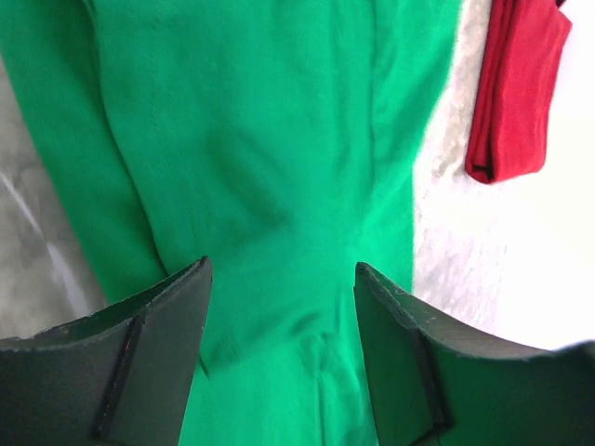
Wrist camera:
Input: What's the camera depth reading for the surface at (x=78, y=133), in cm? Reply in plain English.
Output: Its depth is about 11.3 cm.
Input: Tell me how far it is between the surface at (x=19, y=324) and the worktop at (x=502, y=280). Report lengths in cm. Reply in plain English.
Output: approx 73.0 cm
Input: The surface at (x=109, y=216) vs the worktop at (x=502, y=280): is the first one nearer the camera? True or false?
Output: true
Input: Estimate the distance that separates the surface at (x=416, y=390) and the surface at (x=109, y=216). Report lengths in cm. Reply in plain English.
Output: I get 11.0 cm.
